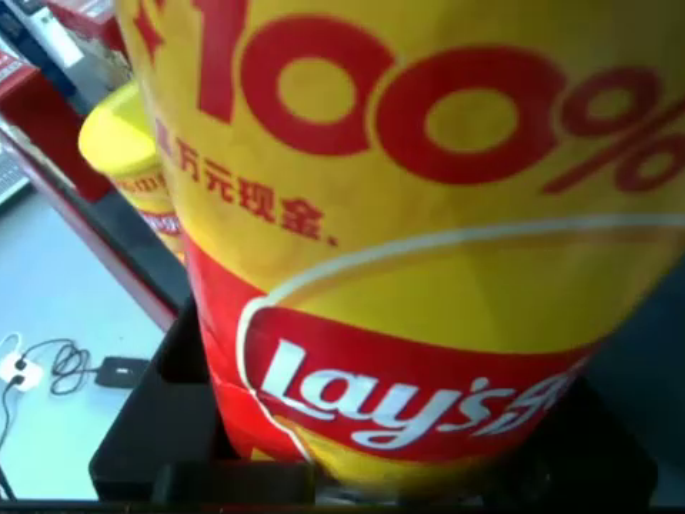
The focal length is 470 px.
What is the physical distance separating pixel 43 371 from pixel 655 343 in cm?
155.6

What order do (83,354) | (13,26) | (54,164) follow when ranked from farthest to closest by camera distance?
1. (83,354)
2. (13,26)
3. (54,164)

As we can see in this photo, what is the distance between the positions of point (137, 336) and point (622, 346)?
1319 mm

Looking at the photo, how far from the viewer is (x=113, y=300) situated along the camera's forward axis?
1451 millimetres

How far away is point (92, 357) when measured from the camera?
1.35 meters

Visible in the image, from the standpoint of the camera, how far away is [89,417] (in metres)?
1.25

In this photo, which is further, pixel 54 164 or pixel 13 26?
pixel 13 26

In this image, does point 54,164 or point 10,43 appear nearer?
point 54,164

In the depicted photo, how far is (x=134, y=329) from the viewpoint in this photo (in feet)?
4.50

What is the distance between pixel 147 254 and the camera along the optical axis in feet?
1.47

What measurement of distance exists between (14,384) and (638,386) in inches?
63.79

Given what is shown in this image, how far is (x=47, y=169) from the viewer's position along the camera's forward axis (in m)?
0.52

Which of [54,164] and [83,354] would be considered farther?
[83,354]

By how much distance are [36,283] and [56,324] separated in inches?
9.08

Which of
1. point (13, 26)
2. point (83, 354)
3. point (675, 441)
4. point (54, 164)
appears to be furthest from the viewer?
point (83, 354)

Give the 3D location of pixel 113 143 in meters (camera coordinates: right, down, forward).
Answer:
(-0.102, -0.050, 0.200)

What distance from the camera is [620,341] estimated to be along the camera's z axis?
0.33 metres

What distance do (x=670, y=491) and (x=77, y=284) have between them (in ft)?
5.42

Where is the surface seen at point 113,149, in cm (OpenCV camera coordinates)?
(-10.1, -4.7, 19.9)

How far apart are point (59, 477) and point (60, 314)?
52.1 cm

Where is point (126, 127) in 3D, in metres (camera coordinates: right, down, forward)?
(-0.097, -0.058, 0.202)

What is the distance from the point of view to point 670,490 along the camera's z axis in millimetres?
273

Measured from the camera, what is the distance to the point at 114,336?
137.6 centimetres
